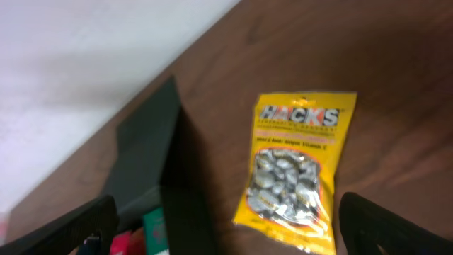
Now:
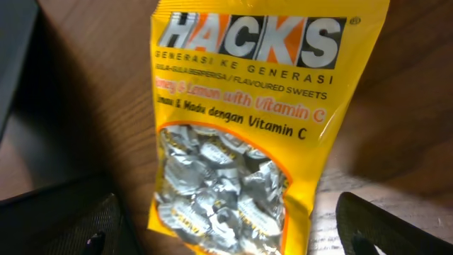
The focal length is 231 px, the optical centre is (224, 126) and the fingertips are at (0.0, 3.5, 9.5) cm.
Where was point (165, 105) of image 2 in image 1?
[261, 141]
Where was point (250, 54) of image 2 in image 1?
[302, 121]
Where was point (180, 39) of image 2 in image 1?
[270, 115]
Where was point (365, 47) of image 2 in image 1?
[347, 119]
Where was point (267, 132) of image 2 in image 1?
[310, 148]
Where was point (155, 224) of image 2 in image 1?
[241, 216]
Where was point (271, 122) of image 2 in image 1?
[312, 143]
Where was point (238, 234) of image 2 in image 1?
[295, 207]
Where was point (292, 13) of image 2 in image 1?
[318, 107]
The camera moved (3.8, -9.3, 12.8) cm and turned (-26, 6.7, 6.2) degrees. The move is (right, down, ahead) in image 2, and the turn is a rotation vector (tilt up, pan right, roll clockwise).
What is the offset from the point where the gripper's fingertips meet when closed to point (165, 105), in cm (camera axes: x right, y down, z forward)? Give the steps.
Match in image 1: (261, 141)
Lens distortion: small
Without the rotation = (261, 141) rotated by (26, -6.7, -6.2) degrees = (231, 29)
Shift in y = 29 − 105 = -76 px
Pixels from centre = 29 − 126 = -97 px
Depth = (focal length × move down − pixels from centre × move ahead) ÷ shift = (231 × (-9.3) − (-97) × 12.8) ÷ (-76) = (-2148.3 − (-1241.6)) ÷ (-76) = -906.7 ÷ (-76) = 11.9 cm
Right of the camera = (x − centre x) × depth ÷ focal length = (165 − 224) × 11.9 ÷ 231 = -3.0 cm
Down from the camera = (y − centre y) × depth ÷ focal length = (105 − 126) × 11.9 ÷ 231 = -1.1 cm
Offset = (right, down, depth) − fingertips = (-3.0, -1.1, 11.9) − (0.0, 3.5, 9.5) = (-3.0, -4.6, 2.4) cm
If I closed now, would that point be between the fingertips? no
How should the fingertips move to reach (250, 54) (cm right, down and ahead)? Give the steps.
Match in image 1: (302, 121)
Lens distortion: small
Without the rotation = (302, 121) rotated by (26, -6.7, -6.2) degrees = (273, 1)
Shift in y = 1 − 54 = -53 px
Pixels from centre = 1 − 126 = -125 px
Depth = (focal length × move down − pixels from centre × move ahead) ÷ shift = (231 × (-9.3) − (-125) × 12.8) ÷ (-53) = (-2148.3 − (-1600)) ÷ (-53) = -548.3 ÷ (-53) = 10.3 cm
Right of the camera = (x − centre x) × depth ÷ focal length = (250 − 224) × 10.3 ÷ 231 = 1.2 cm
Down from the camera = (y − centre y) × depth ÷ focal length = (54 − 126) × 10.3 ÷ 231 = -3.2 cm
Offset = (right, down, depth) − fingertips = (1.2, -3.2, 10.3) − (0.0, 3.5, 9.5) = (1.2, -6.7, 0.8) cm
If I closed now, would that point be between the fingertips? no
